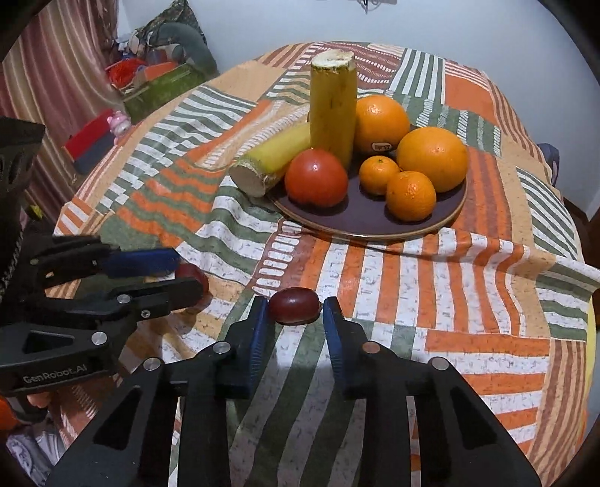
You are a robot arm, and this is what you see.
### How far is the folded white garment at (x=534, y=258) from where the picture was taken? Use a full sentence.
No folded white garment in view, so I can't say.

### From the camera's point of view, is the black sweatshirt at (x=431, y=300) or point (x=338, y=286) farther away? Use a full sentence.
This image doesn't seem to have a black sweatshirt in it.

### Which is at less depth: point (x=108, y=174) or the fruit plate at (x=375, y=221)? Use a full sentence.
Looking at point (x=108, y=174) and the fruit plate at (x=375, y=221), the camera sits closer to the fruit plate at (x=375, y=221).

